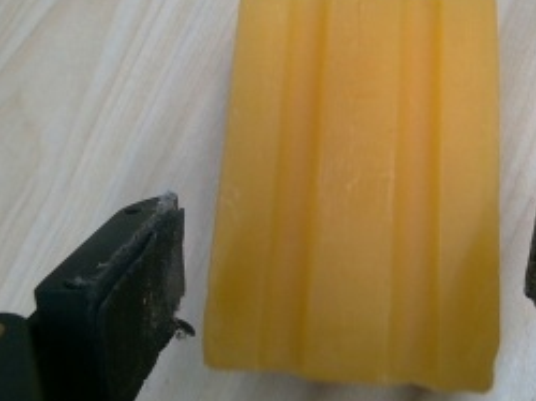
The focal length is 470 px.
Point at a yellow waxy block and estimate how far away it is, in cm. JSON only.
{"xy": [359, 181], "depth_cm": 11.5}
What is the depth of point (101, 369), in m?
0.066
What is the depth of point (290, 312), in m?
0.112
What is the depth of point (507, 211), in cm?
14.1
